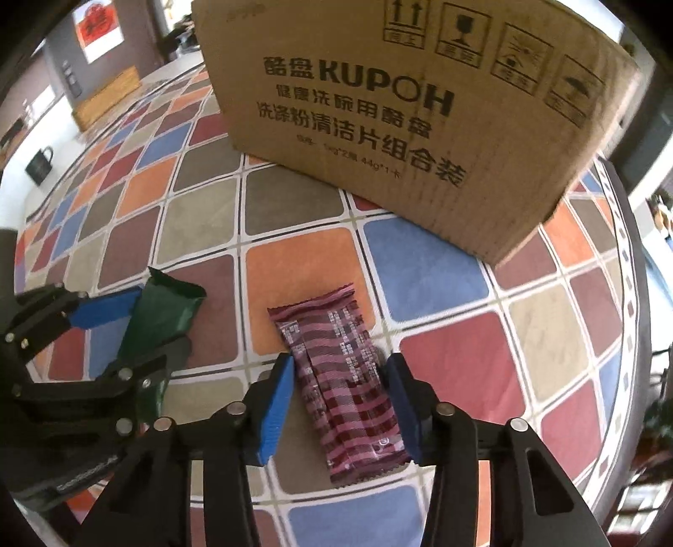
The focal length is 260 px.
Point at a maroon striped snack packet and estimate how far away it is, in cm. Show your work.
Pixel: (341, 379)
Opposite edges: (303, 400), (378, 372)
Span in pixels = √((378 - 303)² + (400 - 372)²) = 80 px
Physical span ≈ 3.8 cm
Depth = focal length × physical span / span in pixels = 260 × 3.8 / 80 = 12.3 cm
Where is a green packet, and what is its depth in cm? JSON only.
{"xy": [160, 320], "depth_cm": 12.4}
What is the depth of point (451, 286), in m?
0.141
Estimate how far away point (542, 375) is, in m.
0.117
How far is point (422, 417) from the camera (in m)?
0.072
